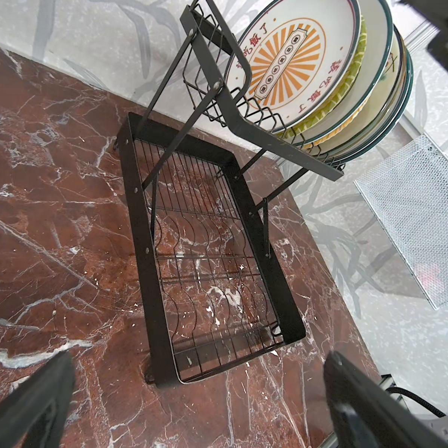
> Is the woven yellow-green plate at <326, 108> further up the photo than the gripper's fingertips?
yes
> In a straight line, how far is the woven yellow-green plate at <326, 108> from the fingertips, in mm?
300 mm
